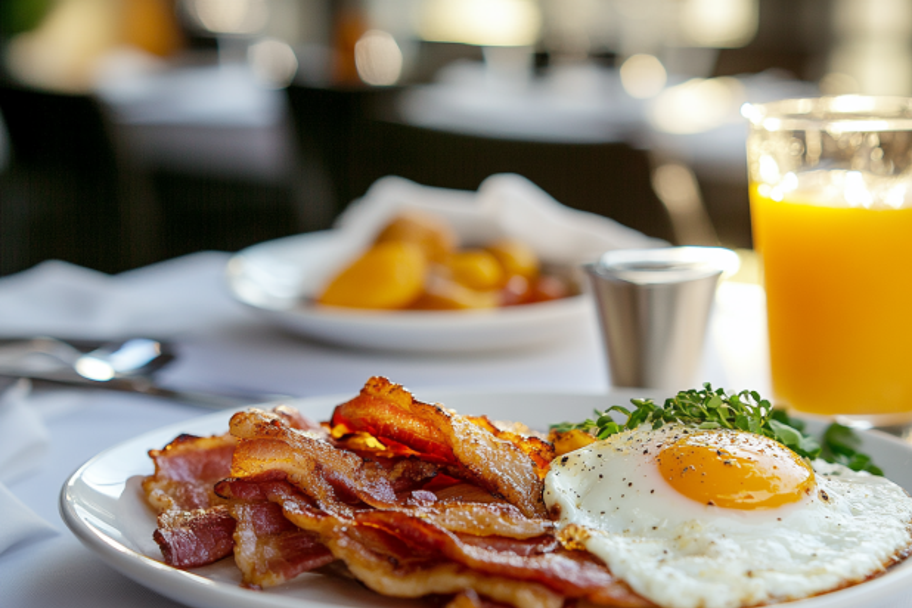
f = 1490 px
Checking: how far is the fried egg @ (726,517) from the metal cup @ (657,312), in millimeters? 145 mm or so.
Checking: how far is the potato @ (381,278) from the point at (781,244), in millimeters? 212 mm or so.
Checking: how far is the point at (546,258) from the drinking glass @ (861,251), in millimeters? 264 mm or so.
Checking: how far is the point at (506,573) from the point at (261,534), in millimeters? 78 mm or so.
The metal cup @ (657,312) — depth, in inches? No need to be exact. Around 23 in.
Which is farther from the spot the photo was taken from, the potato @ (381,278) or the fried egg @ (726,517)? the potato
